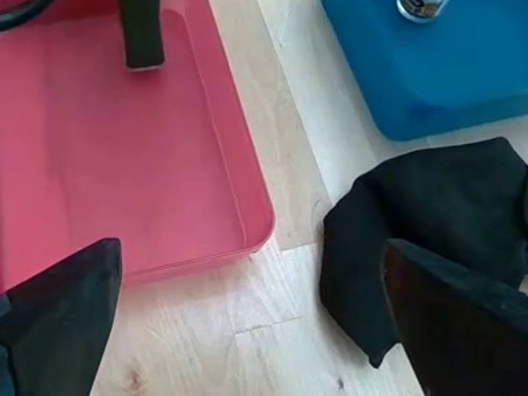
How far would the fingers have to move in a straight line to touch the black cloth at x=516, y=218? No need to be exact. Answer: 24 centimeters
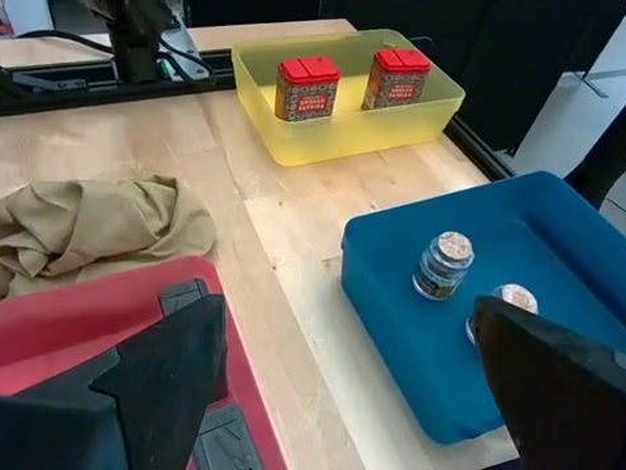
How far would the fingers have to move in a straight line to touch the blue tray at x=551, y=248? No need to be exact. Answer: 43 centimeters
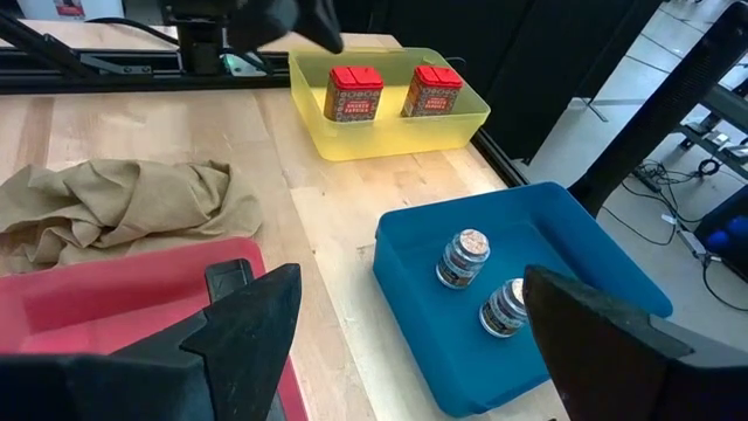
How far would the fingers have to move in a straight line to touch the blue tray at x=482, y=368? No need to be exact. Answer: 29 centimeters
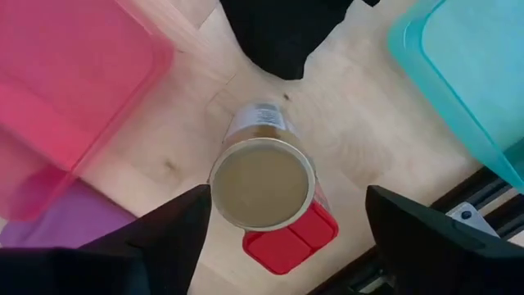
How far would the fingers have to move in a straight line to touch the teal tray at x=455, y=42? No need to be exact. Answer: 22 centimeters
